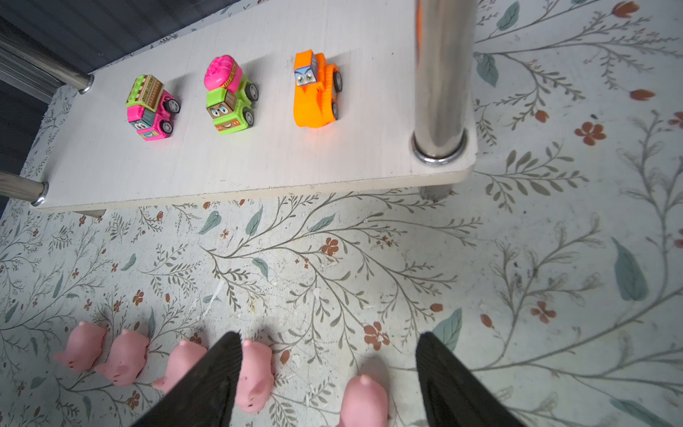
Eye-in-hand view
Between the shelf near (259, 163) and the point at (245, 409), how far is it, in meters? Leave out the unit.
0.177
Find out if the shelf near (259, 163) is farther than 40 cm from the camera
No
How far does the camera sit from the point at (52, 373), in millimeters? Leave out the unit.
296
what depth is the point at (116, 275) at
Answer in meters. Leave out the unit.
0.306
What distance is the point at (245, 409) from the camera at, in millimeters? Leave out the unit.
183
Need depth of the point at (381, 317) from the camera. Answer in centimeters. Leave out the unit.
18.5
